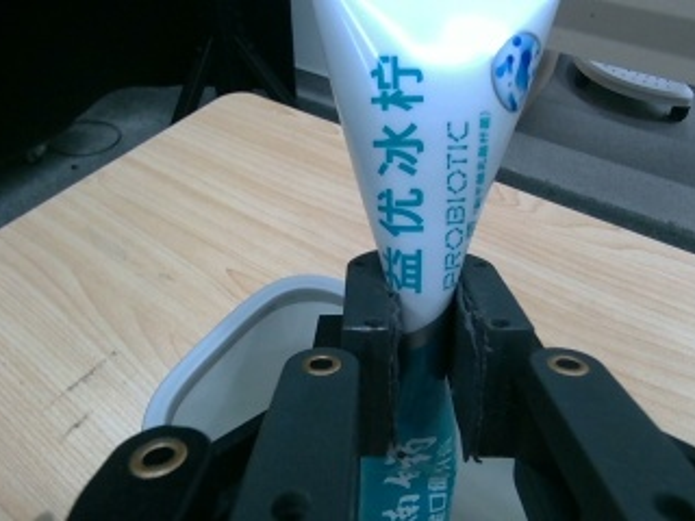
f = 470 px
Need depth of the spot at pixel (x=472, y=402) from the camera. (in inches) 3.1in
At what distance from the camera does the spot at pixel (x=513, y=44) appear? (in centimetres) 6.5cm
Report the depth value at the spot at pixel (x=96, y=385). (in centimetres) 25.9cm
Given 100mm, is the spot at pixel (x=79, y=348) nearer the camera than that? Nope
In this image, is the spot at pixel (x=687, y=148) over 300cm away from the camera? Nope
